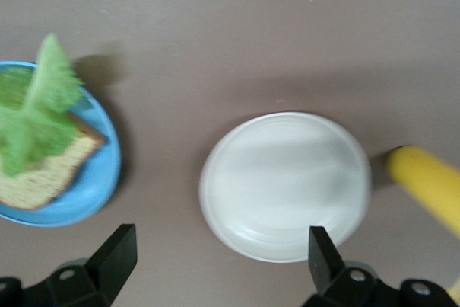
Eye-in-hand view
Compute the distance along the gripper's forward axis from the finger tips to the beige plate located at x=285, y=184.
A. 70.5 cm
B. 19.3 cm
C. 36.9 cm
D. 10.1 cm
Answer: B
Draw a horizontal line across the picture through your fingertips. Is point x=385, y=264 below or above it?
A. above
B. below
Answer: B
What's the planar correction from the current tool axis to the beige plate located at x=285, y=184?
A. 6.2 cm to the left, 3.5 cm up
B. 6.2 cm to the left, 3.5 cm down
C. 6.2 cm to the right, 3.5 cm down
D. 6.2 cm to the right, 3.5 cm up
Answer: C
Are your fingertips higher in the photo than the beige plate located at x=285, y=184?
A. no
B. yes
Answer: A
